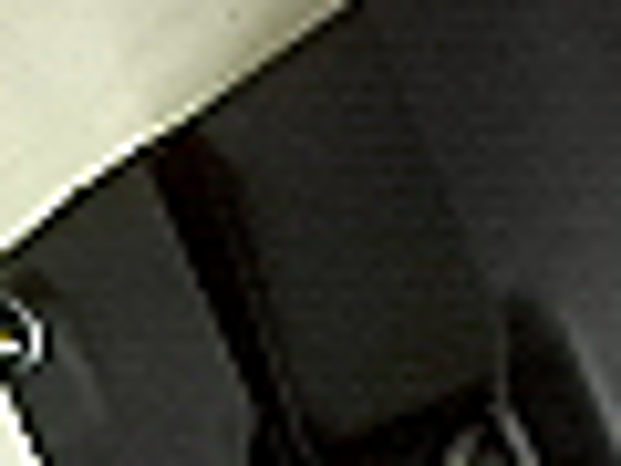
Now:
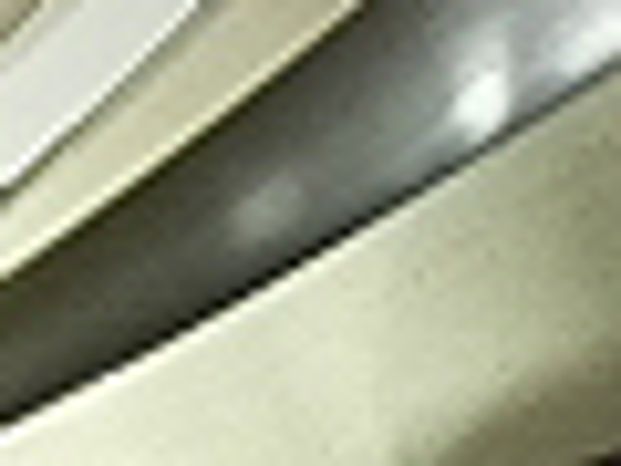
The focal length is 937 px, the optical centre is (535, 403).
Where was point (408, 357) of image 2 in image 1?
[145, 26]
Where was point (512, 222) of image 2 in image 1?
out of view
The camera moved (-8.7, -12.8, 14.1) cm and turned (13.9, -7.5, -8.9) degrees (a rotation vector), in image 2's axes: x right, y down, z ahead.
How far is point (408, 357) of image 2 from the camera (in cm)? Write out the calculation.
Match in image 1: (145, 26)
Lens distortion: small
Corrected for the turn = (145, 26) rotated by (-13.9, 7.5, 8.9) degrees = (342, 240)
Shift in y = 240 - 357 = -117 px
Pixels from centre = 240 - 403 = -163 px
Depth = (focal length * move down - pixels from centre * move ahead) / shift = (937 * (-12.8) - (-163) * 14.1) / (-117) = (-11993.6 - (-2298.3)) / (-117) = -9695.3 / (-117) = 82.9 cm
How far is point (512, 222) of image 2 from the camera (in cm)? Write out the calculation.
Match in image 1: out of view, so can't triangulate
Depth ~ 76.6 cm
